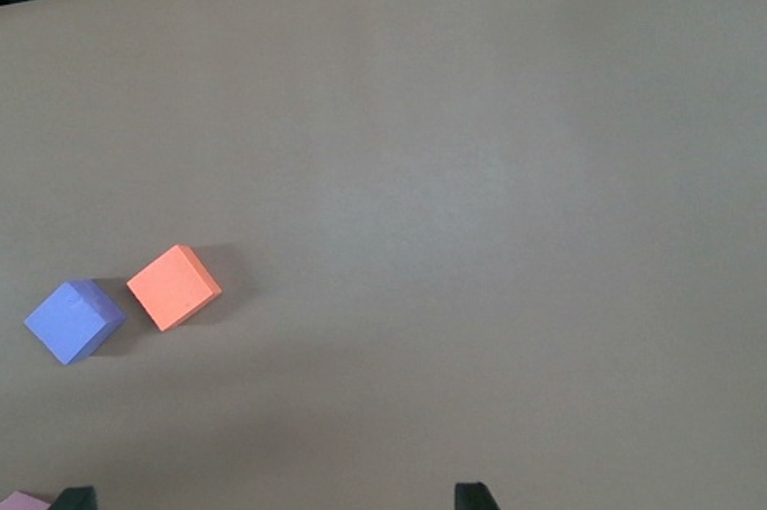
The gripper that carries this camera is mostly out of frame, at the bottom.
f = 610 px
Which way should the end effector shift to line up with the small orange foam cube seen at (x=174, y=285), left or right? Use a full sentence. To reach the small orange foam cube seen at (x=174, y=285), the hand has to go left.
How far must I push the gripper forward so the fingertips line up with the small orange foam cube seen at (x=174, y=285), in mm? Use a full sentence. Ignoring sideways offset, the small orange foam cube seen at (x=174, y=285) is ahead of the fingertips along the gripper's axis by 421 millimetres.
